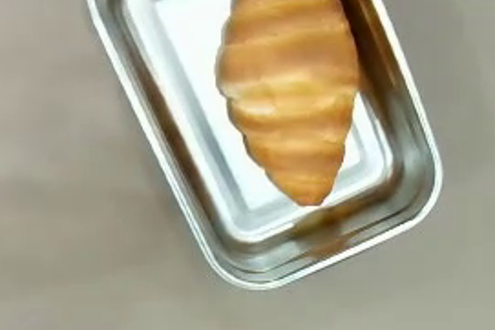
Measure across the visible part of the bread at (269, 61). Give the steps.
Real span ~ 6.8 cm
Opposite edges: (221, 52), (356, 78)
Span in the image = sqrt((356 - 221)**2 + (78 - 52)**2) = 137 px
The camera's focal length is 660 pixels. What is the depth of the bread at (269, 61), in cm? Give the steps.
Depth = focal length * real span / span in the image = 660 * 6.8 / 137 = 32.8 cm
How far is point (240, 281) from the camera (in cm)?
33.9
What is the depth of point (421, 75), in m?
0.354
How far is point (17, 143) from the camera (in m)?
0.364
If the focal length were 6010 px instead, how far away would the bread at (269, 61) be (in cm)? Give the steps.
Depth = focal length * real span / span in the image = 6010 * 6.8 / 137 = 298.3 cm
